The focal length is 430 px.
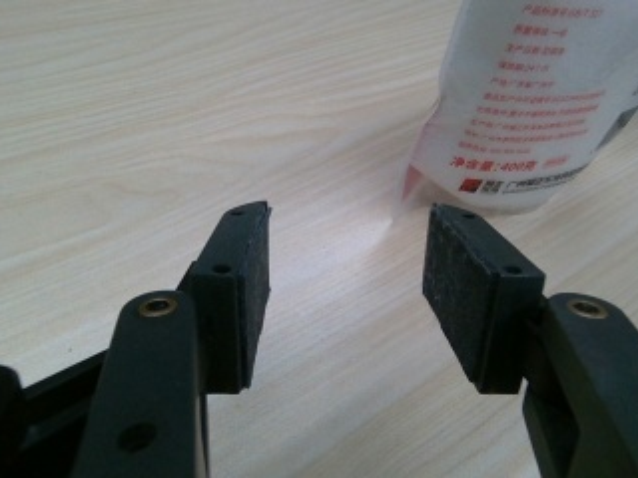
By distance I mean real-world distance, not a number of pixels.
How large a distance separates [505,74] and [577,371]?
11.4 centimetres

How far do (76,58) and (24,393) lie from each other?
254 mm

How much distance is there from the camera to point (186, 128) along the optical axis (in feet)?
0.746

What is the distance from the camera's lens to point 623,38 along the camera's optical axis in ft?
0.467

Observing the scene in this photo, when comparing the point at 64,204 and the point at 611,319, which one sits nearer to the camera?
the point at 611,319

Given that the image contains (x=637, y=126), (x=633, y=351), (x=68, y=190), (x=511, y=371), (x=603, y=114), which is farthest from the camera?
(x=637, y=126)

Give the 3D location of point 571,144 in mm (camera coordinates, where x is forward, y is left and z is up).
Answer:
(177, -104, 39)

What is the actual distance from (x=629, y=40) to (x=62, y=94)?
259 mm

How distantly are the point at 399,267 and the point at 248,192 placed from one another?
0.257 feet

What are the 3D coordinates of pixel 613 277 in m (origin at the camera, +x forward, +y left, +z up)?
(0.196, -0.135, -0.018)

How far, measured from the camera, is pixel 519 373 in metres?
0.083

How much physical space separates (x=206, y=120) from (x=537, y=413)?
0.689 ft

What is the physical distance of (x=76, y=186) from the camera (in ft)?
0.639

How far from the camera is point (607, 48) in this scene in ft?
0.471

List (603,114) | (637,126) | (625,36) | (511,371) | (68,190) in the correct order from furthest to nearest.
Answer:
(637,126) > (68,190) > (603,114) > (625,36) > (511,371)

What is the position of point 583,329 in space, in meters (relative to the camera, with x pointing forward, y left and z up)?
(0.067, -0.041, -0.014)

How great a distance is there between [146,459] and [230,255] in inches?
1.73

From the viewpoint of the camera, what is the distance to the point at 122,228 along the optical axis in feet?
0.601

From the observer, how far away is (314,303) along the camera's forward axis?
17.1 cm

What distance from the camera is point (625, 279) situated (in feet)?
0.645

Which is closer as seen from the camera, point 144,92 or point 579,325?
point 579,325

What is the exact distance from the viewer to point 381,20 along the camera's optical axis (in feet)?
1.079
